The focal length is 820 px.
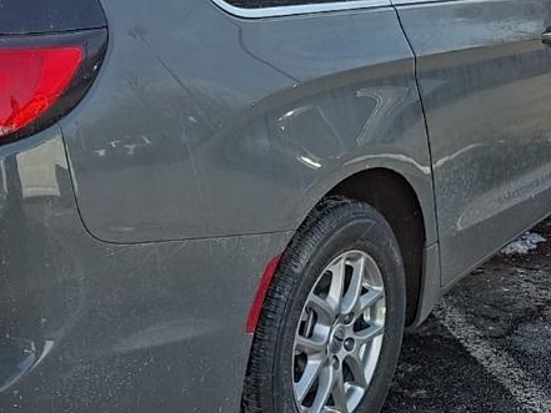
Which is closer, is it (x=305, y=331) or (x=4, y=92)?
(x=4, y=92)

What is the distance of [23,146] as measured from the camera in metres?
1.57

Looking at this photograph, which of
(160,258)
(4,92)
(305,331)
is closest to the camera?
(4,92)

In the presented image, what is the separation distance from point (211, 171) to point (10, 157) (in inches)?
19.7

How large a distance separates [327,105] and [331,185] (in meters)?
0.22

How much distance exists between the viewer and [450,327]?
3592mm

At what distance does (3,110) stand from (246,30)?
2.26ft

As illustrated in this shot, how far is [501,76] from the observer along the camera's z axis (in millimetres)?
3087

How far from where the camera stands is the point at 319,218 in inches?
90.8

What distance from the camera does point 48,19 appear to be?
1.62 m

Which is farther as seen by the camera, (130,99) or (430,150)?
(430,150)

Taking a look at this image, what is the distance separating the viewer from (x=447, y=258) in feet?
9.77

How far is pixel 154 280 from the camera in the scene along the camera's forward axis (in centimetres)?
184

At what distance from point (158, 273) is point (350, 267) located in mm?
852

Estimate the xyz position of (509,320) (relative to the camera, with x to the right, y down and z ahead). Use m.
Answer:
(0.96, 0.47, 3.66)

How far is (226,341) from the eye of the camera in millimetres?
2061

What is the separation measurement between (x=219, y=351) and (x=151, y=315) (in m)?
0.26

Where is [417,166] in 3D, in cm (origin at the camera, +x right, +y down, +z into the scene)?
(44, -13, 266)

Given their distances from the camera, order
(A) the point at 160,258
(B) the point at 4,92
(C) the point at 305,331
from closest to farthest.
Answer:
(B) the point at 4,92
(A) the point at 160,258
(C) the point at 305,331

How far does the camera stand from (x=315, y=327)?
2.45 m

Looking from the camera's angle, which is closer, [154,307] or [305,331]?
[154,307]

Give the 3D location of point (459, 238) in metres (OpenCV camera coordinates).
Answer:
(0.63, 0.11, 3.02)

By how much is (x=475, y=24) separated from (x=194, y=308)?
1.57 m
